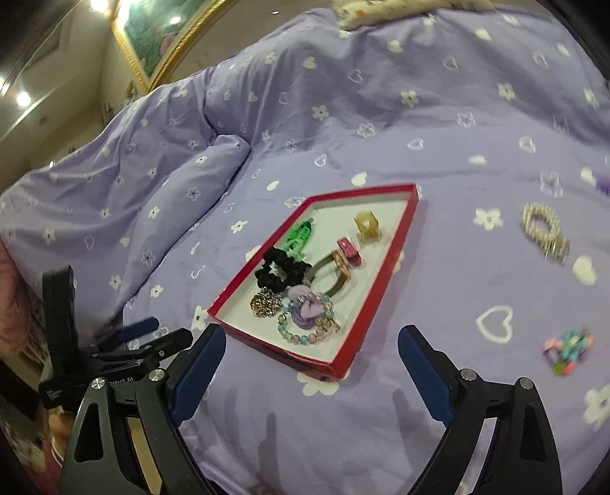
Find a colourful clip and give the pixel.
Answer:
[568,350]

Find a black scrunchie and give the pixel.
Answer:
(280,270)

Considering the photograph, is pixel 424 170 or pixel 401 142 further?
pixel 401 142

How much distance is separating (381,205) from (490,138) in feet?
0.93

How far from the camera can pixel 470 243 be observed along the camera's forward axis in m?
0.22

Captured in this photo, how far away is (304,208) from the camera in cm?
43.7

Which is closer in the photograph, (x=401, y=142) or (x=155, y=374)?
(x=155, y=374)

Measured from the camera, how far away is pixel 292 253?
32.9cm

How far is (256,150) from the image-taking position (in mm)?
753

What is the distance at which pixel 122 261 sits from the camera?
54.9cm

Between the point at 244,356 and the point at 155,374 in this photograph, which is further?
the point at 244,356

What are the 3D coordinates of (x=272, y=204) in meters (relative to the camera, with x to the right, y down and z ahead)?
(-0.086, -0.130, 0.522)

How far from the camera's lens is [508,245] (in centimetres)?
19.0

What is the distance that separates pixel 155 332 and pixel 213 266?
185mm

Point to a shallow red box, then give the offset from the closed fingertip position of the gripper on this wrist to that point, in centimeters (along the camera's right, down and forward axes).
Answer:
[381,293], offset (6.9, -0.5, 9.2)

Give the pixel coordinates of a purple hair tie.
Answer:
(307, 310)

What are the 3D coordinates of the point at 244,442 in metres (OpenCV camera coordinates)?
(-0.056, 0.155, 0.151)

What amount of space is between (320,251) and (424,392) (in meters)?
0.27

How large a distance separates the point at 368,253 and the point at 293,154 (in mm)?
470

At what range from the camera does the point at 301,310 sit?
0.24 m

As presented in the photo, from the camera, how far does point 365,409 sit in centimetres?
14.1
